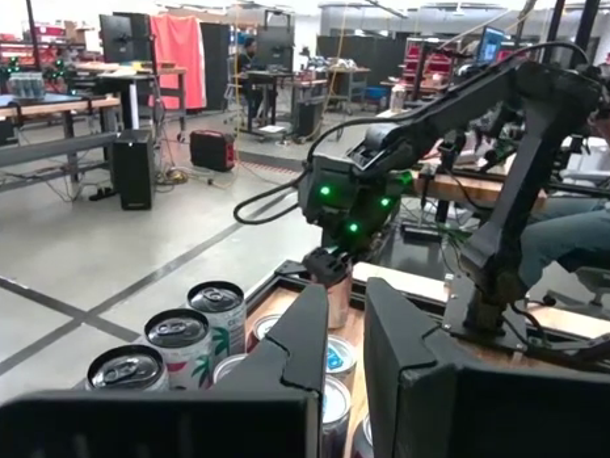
The distance from the camera to the spot at pixel x=63, y=223 is 3.2 meters.
The depth gap between the spot at pixel x=521, y=100 and the farther spot at pixel x=407, y=92 is 1.7 meters.
Of the two, the spot at pixel x=575, y=162 and the spot at pixel x=324, y=278, the farther is the spot at pixel x=575, y=162.
How much farther the spot at pixel x=297, y=51 is than the spot at pixel x=26, y=230 from the camera: 2.5 meters.
A string stretched from the spot at pixel x=407, y=92 to the spot at pixel x=26, y=230 would measure 2.8 meters.
Measured point to point, the spot at pixel x=575, y=162 and the spot at pixel x=324, y=278 are 2.1 meters apart.
